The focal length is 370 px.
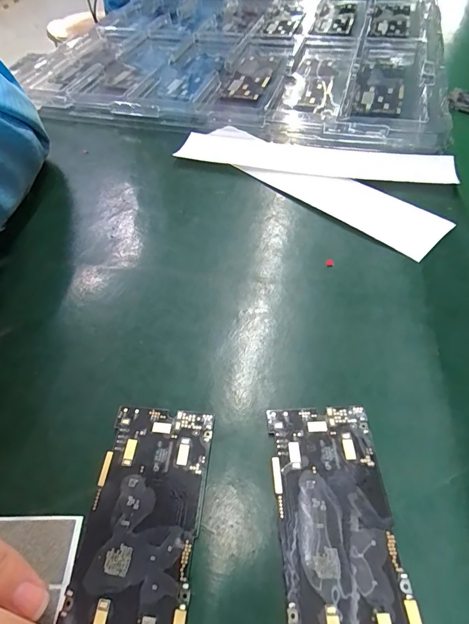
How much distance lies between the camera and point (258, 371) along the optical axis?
190 millimetres

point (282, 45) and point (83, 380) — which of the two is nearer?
point (83, 380)

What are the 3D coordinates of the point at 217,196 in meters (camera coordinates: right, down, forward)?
(-0.013, -0.089, 0.279)

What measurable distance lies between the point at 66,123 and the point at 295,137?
0.229 meters

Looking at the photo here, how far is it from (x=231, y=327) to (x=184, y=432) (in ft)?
0.207

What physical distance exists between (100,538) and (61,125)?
1.212 feet

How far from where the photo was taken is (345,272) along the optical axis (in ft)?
0.745

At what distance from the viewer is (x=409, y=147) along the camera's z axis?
292 millimetres

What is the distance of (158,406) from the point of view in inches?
6.99

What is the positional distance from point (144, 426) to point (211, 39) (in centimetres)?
50.2

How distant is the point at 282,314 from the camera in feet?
0.687

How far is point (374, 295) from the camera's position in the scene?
8.45 inches

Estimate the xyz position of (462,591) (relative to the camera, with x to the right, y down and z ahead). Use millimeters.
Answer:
(81, 99, 133)

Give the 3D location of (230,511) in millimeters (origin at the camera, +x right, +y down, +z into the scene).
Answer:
(-1, 81, 152)

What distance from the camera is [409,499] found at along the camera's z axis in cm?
15.2

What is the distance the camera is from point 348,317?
0.679ft

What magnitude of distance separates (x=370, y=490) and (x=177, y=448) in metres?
0.083

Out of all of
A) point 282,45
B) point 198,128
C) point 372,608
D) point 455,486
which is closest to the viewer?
point 372,608

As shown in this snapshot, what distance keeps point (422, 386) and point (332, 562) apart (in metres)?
0.089

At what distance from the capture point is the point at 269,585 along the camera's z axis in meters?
0.137

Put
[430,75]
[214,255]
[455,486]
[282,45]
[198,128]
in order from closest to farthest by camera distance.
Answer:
[455,486] < [214,255] < [198,128] < [430,75] < [282,45]

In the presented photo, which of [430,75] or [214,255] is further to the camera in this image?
[430,75]
